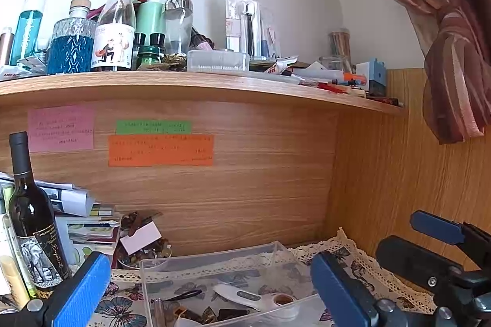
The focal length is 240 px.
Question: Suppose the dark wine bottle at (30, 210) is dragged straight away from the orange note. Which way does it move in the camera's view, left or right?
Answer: left

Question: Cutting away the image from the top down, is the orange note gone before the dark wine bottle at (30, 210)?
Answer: yes

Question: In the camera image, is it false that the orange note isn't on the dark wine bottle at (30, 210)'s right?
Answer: yes

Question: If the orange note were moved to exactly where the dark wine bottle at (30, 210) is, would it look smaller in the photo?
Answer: no

